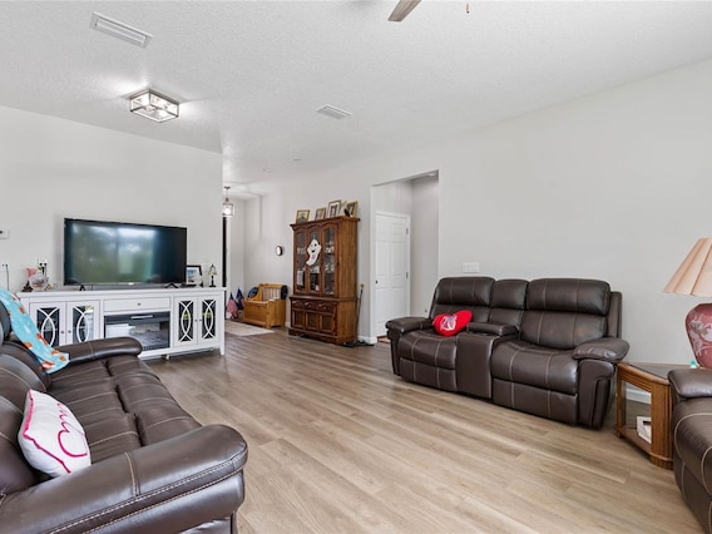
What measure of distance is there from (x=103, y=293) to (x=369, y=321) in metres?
3.42

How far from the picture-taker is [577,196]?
3.62 meters

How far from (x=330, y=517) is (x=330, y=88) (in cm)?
321

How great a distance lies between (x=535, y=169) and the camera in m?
3.91

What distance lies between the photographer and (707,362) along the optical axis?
2148 mm

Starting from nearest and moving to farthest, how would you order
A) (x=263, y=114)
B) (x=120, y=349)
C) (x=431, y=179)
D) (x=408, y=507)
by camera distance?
1. (x=408, y=507)
2. (x=120, y=349)
3. (x=263, y=114)
4. (x=431, y=179)

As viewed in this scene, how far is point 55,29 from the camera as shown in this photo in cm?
246

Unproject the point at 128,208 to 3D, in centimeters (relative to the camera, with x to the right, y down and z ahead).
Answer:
(-279, -71, 447)

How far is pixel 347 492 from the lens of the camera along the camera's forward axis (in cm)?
183

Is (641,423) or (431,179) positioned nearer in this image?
(641,423)

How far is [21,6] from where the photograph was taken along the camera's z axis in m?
2.24

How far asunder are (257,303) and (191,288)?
8.80 ft

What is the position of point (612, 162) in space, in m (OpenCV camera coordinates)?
(2.28, -0.93, 3.42)

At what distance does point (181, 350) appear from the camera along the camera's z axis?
4475 mm

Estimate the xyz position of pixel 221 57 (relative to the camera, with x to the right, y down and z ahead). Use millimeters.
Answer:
(-1033, -1603, 2819)

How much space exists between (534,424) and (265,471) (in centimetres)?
191

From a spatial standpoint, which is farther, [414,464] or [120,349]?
[120,349]

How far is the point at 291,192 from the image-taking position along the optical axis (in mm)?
7058

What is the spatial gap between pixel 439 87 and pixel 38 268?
174 inches

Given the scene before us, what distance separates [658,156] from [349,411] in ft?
10.8

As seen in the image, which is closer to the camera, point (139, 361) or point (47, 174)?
point (139, 361)

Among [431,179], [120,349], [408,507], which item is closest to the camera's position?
[408,507]

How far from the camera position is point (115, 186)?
4393 mm
